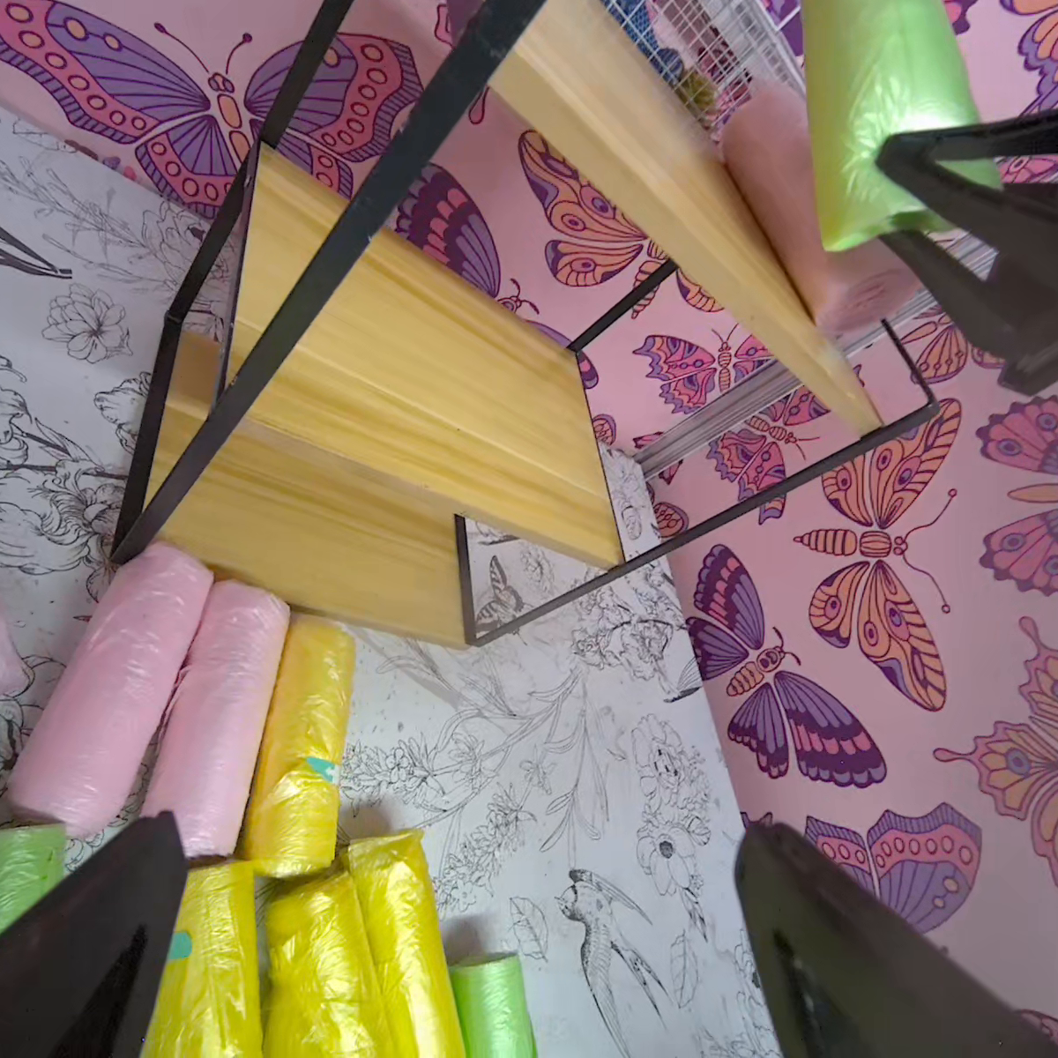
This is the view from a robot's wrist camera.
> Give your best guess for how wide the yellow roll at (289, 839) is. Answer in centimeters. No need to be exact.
5
